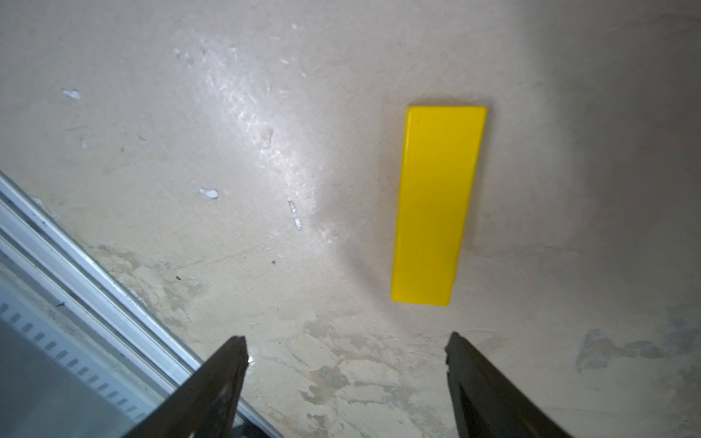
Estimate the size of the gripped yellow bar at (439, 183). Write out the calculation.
Real span ≈ 8.8 cm
Edge pixels: (427, 304), (447, 107)
Span in the image = sqrt((447 - 427)^2 + (304 - 107)^2) = 198 px
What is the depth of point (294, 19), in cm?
10.2
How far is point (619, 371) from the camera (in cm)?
14.8
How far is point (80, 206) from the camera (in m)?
0.154
